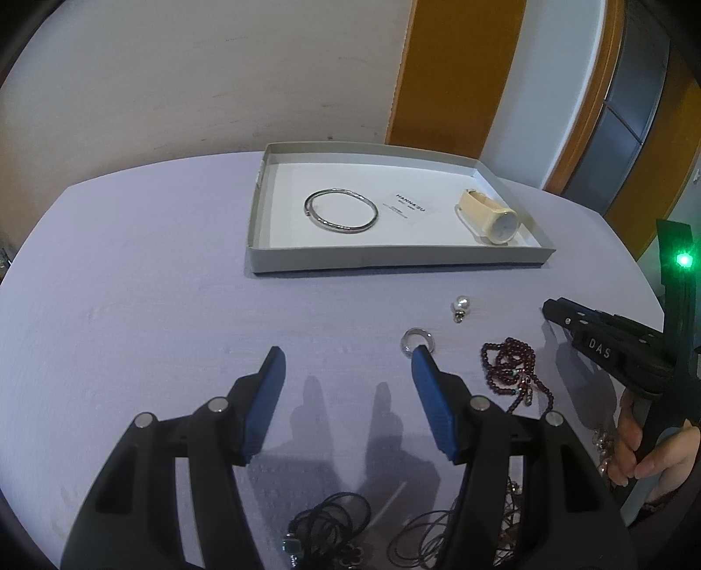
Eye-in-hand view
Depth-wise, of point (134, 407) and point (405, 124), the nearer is point (134, 407).
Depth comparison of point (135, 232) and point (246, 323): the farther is point (135, 232).
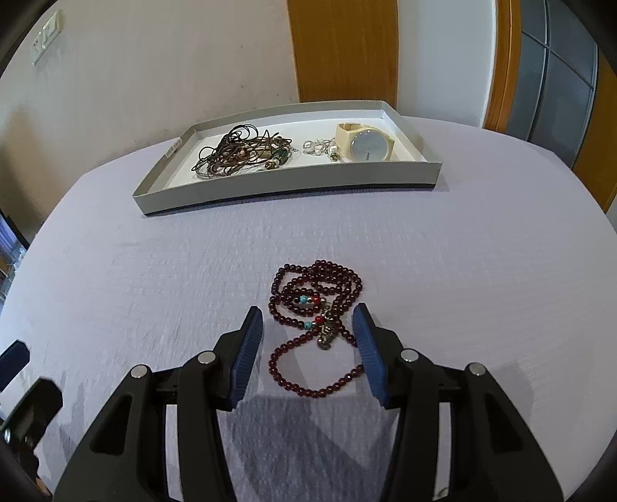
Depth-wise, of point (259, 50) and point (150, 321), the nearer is point (150, 321).
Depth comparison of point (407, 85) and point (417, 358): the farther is point (407, 85).
